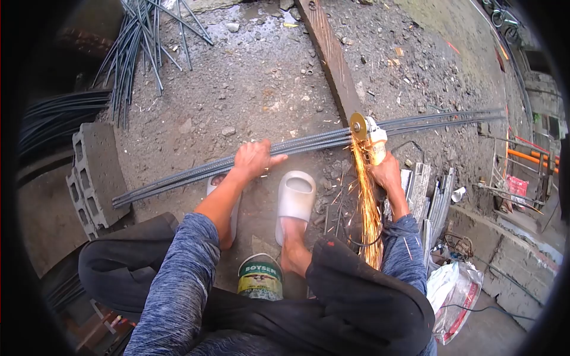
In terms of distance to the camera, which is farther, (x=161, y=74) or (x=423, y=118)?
(x=423, y=118)

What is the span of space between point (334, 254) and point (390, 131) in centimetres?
55.3

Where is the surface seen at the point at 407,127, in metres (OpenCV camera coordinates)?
(0.479, -0.219, 0.649)

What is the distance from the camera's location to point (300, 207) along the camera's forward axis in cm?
58.2

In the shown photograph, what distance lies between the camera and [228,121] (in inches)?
21.41

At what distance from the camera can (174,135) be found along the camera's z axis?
523mm

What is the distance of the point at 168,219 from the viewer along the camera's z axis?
322 mm

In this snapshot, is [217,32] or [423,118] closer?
[217,32]

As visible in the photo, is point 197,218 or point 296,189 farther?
point 296,189

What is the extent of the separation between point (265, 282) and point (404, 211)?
474 mm

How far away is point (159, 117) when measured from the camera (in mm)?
490

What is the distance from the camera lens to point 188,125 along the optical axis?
0.52 metres

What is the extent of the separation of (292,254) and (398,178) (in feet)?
1.22

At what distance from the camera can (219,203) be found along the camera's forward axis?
332 mm

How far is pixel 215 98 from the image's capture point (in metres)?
0.52

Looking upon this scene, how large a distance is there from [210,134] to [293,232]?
41.3 centimetres

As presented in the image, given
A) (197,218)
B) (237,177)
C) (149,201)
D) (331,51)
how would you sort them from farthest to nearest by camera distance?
(149,201), (331,51), (237,177), (197,218)

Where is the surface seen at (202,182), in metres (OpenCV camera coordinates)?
(-0.319, 0.011, 0.574)

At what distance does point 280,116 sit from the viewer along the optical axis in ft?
1.85

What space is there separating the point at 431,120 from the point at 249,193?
34.67 inches

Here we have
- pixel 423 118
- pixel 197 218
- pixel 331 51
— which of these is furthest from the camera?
pixel 423 118

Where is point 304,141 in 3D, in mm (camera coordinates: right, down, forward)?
(32, -117, 558)

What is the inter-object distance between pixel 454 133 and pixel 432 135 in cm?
21.4
